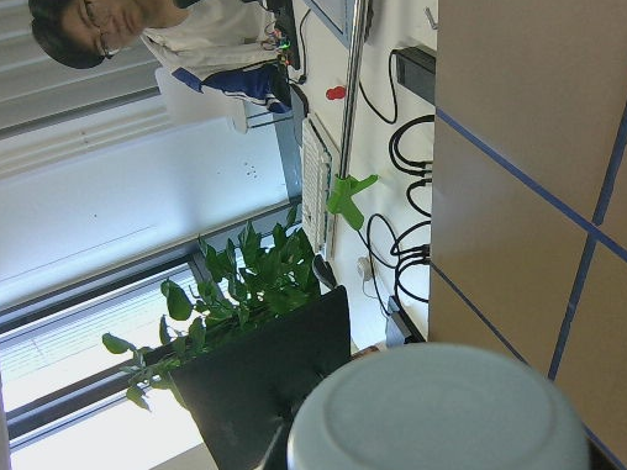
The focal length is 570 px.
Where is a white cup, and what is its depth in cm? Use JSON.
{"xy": [423, 441], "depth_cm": 10.8}
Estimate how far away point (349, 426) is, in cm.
11.4
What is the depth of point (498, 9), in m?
0.488
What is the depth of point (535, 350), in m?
0.648
